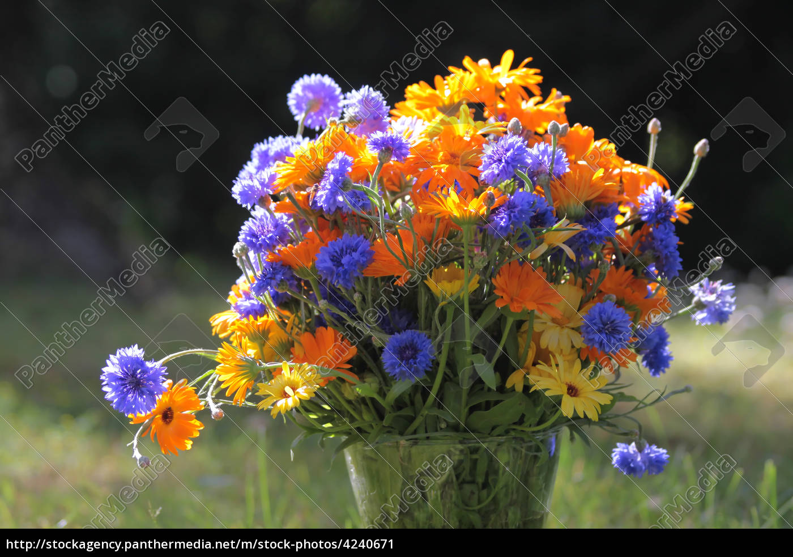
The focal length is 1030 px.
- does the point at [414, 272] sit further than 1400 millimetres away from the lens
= No
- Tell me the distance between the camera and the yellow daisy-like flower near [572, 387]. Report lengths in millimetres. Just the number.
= 625
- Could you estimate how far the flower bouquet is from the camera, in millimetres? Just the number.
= 609
